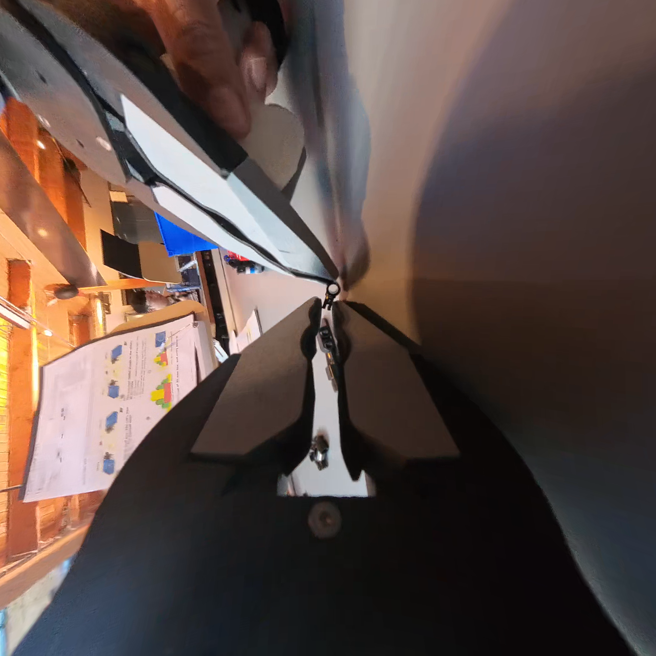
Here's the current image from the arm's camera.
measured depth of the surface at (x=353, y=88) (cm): 11
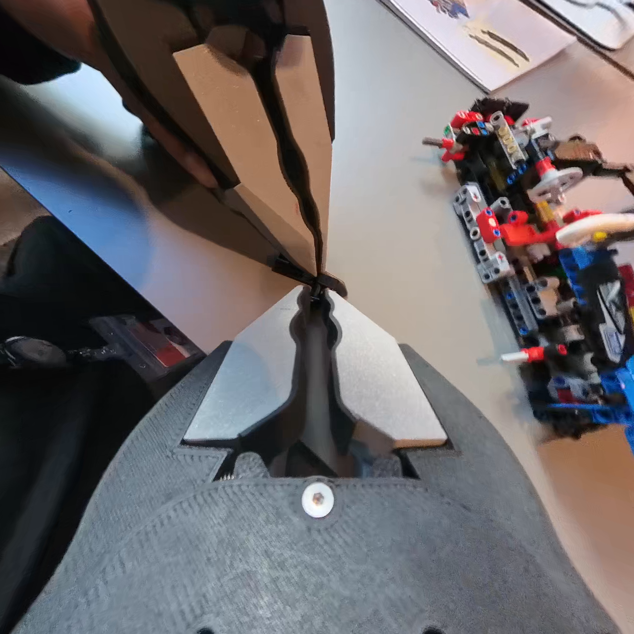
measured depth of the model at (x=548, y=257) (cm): 17
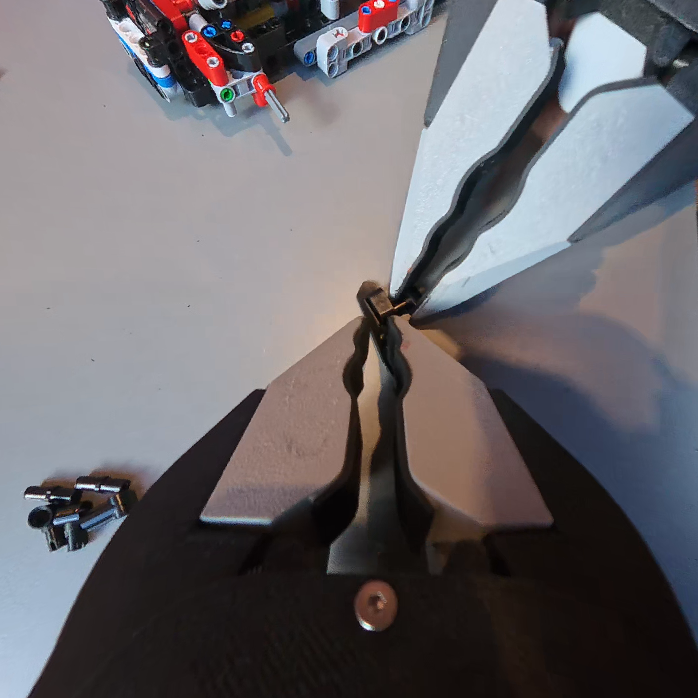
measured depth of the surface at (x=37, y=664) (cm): 13
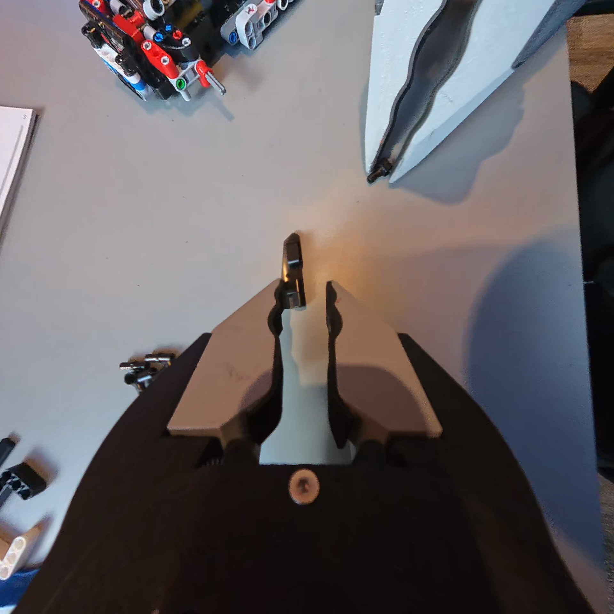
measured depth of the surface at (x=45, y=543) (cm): 15
